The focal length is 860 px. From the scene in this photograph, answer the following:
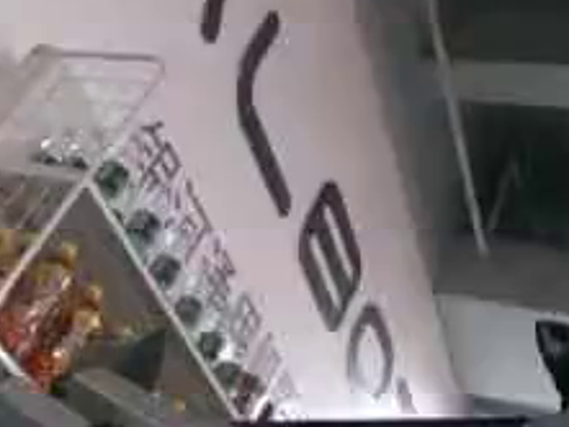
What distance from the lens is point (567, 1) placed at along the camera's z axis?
245.3 centimetres

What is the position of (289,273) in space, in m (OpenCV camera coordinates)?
(0.014, 0.132, 1.934)

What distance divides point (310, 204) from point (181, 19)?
63.8 centimetres

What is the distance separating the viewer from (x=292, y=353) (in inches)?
77.95

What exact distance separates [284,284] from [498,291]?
118.6 cm

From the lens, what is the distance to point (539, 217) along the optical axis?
2.996 meters

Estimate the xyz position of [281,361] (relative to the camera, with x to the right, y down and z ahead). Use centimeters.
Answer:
(-0.3, 32.5, 193.3)

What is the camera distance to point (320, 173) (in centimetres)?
201.7

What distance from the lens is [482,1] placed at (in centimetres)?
259.0

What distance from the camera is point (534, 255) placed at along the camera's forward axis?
9.514ft

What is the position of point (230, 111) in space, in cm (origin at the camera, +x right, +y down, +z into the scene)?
(-10.3, -19.9, 165.7)

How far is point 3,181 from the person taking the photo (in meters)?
1.083

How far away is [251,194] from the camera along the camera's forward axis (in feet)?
5.758

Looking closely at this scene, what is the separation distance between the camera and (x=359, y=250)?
2.250 m
